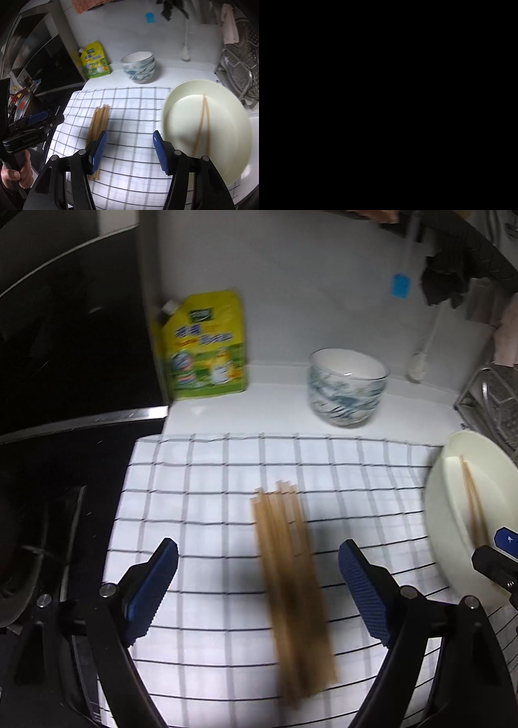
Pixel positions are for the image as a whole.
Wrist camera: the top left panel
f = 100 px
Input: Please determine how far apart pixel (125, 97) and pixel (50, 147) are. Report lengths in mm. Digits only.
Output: 350
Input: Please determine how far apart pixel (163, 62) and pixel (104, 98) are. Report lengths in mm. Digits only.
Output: 299
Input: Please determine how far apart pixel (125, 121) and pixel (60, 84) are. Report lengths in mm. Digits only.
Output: 484
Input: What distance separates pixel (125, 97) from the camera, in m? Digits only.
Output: 0.335
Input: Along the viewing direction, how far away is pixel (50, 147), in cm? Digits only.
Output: 27.4
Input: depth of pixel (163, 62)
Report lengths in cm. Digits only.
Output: 38.6
